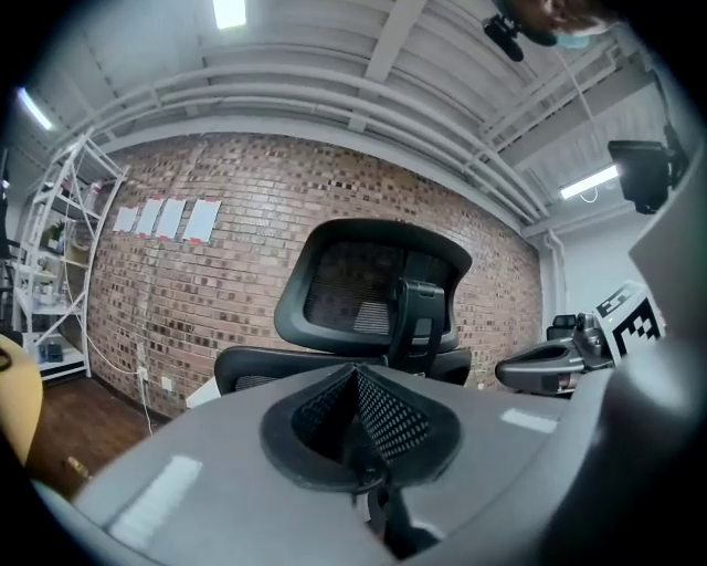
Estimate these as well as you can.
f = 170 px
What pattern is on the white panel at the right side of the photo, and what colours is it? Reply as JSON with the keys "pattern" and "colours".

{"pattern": "blocky square marker", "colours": ["black", "white"]}

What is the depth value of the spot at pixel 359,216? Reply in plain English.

Maybe 4 ft.

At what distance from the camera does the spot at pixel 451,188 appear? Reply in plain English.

5 ft, roughly.

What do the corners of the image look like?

Dark, from fisheye vignetting

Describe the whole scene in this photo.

A fisheye view shows an indoor room with a brick wall, a white ceiling with pipes and bright strip lights. A dark mesh-backed office chair stands near the middle, behind a smooth grey surface with a dark mesh-lined opening. White shelving is on the left, and a grey machine part with a black-and-white marker is on the right.

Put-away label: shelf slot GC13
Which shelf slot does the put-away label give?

GC13

